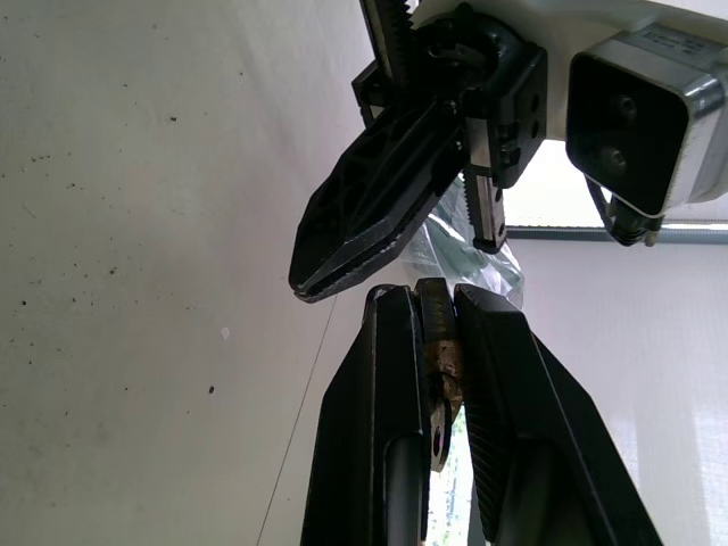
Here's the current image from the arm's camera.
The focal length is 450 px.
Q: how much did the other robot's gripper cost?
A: can't tell from a photo
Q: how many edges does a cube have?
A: 12 edges
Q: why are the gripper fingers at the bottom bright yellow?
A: they're actually black, not yellow.
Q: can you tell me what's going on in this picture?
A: a wrist camera view shows black gripper fingers pinching a small worn-looking item, with another robot gripper nearby and a pale, speckled surface to the left.
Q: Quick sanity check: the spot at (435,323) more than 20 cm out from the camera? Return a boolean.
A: False
